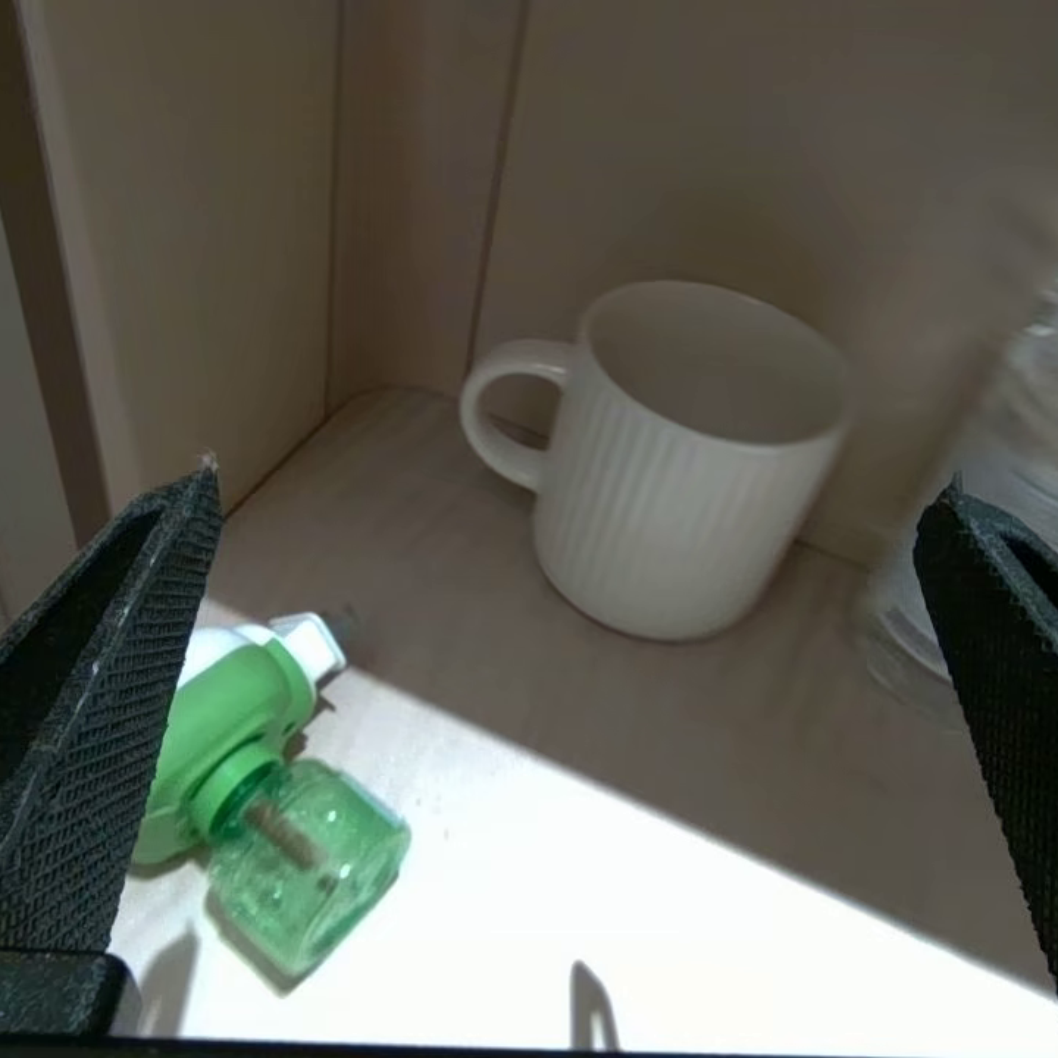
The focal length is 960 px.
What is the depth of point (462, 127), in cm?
33.3
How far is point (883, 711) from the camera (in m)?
0.33
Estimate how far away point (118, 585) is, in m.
0.10
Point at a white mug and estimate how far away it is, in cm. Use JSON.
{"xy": [673, 454], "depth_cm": 28.5}
